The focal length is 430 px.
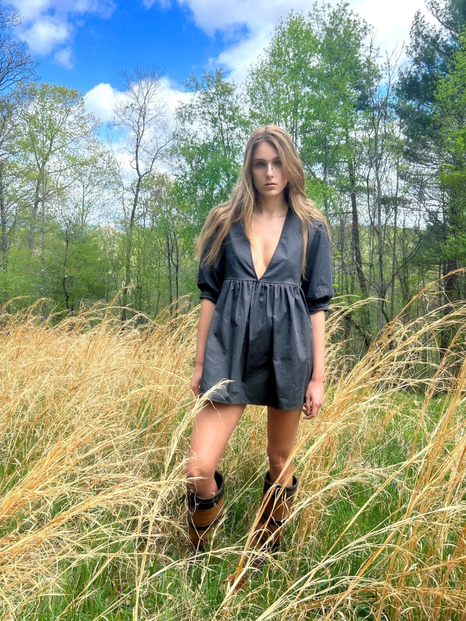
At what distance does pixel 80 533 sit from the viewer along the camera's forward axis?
5.42 feet

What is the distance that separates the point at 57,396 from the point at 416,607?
223 centimetres

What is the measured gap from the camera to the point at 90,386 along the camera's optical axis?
2503mm

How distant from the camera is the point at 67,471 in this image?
1240mm

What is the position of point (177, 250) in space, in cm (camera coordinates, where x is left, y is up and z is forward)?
(288, 308, 2242)

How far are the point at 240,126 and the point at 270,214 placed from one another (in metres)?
19.1

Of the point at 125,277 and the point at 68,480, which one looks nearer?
the point at 68,480

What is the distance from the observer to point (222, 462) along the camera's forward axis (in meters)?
2.34

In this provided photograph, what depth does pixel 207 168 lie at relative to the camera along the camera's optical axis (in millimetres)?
18925

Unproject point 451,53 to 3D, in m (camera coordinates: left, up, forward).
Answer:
(-6.92, 8.14, 13.87)

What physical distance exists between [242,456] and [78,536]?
0.95 meters

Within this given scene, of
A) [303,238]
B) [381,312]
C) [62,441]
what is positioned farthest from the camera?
[381,312]

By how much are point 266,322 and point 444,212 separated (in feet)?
45.4

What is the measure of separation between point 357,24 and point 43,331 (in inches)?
666

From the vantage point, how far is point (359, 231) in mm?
15230

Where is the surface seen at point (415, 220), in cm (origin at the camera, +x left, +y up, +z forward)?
(-583, 287, 1390)

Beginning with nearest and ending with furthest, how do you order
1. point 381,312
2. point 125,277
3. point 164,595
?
point 164,595
point 381,312
point 125,277

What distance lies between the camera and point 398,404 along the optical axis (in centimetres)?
296

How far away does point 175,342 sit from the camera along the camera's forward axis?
342 cm

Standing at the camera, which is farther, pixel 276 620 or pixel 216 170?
pixel 216 170

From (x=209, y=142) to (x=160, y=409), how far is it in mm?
18799

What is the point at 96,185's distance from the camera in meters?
20.6
